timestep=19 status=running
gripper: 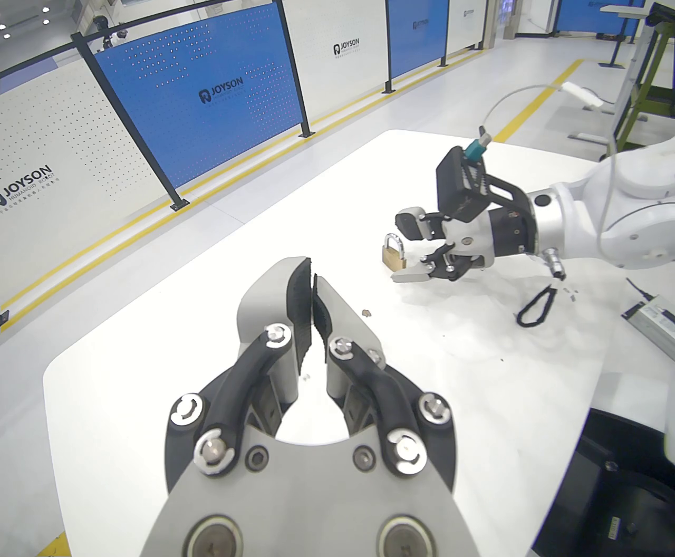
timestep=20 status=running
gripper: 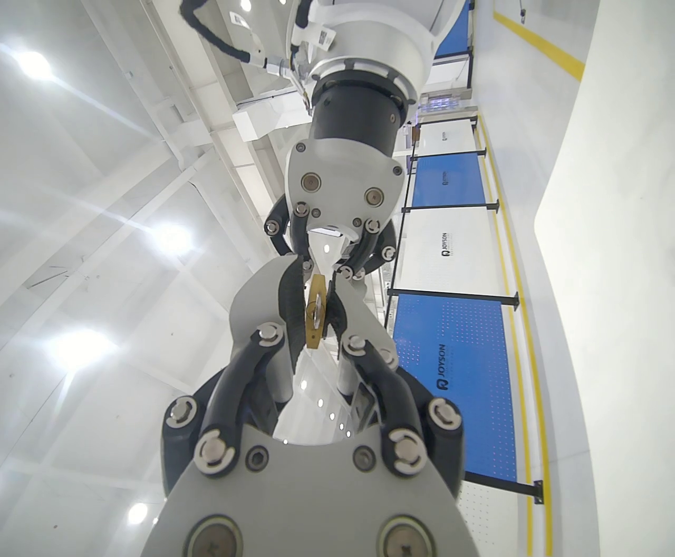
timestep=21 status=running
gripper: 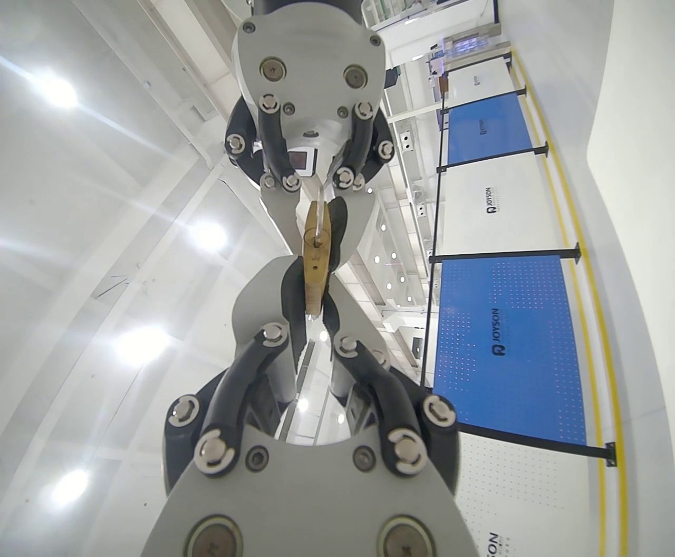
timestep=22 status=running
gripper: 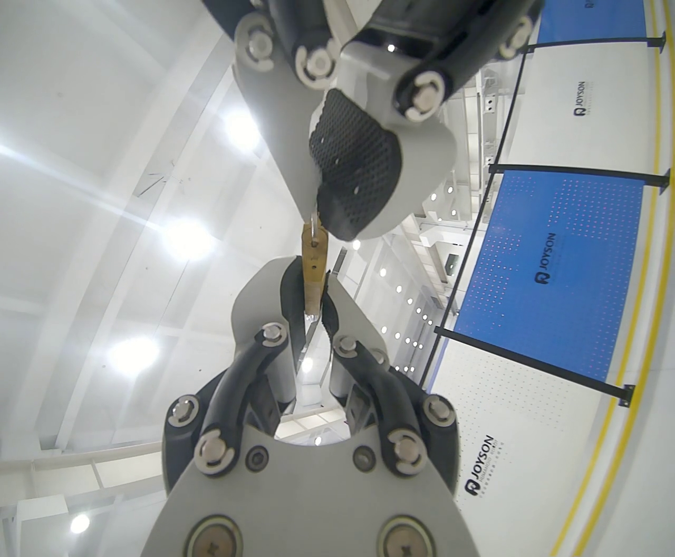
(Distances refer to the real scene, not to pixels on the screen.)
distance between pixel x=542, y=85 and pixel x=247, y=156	7.42 m
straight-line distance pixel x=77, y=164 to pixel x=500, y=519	8.63 m
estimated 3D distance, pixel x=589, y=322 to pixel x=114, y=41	9.00 m
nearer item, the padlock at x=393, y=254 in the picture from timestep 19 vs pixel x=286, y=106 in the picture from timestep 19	the padlock at x=393, y=254 in the picture from timestep 19
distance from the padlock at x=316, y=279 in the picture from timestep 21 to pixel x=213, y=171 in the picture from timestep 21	9.04 m
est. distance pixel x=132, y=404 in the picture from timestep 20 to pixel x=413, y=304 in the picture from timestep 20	8.48 m
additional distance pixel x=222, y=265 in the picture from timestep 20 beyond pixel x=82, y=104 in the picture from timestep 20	3.63 m
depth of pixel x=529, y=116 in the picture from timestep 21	3.02 m
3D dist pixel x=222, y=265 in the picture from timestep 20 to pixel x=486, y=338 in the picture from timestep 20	8.48 m
